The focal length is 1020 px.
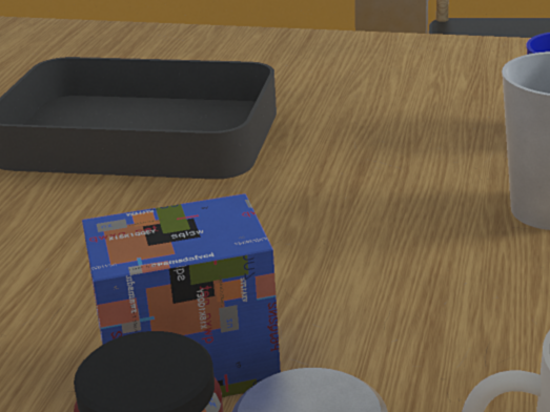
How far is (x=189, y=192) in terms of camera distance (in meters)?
0.85

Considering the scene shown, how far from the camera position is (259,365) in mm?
610

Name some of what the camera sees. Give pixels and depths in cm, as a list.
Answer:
- jar (149,404): 45.8 cm
- tray (137,107): 100.6 cm
- box (190,283): 57.2 cm

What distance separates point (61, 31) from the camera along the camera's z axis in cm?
122.9

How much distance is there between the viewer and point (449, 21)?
90.74 inches

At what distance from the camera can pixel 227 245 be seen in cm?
58.1

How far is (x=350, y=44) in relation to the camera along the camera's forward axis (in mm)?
1146

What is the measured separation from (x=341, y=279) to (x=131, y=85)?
39.4cm

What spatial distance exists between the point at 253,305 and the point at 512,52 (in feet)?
2.04

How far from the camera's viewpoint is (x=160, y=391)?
1.527ft

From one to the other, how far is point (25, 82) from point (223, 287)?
481mm

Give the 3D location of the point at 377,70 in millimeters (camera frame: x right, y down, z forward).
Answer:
(107, -142, 1072)

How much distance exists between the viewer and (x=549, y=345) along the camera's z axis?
47.5 cm

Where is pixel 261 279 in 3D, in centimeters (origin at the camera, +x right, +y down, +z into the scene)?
(-0.8, 4.2, 58.2)

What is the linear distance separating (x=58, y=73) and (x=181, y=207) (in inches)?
17.84
